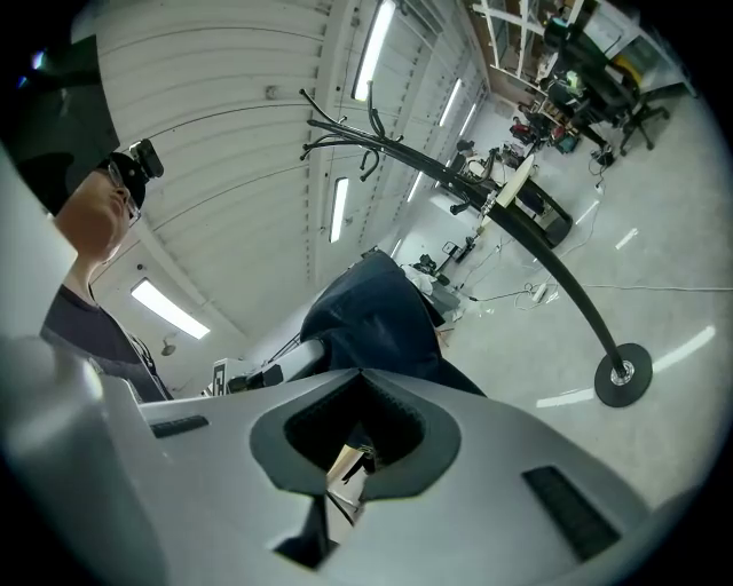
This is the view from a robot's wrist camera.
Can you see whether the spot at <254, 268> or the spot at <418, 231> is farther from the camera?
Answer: spot at <418, 231>
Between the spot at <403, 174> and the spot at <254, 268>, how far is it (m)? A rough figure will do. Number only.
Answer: 4.1
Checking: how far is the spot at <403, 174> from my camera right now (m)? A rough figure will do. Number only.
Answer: 4.0
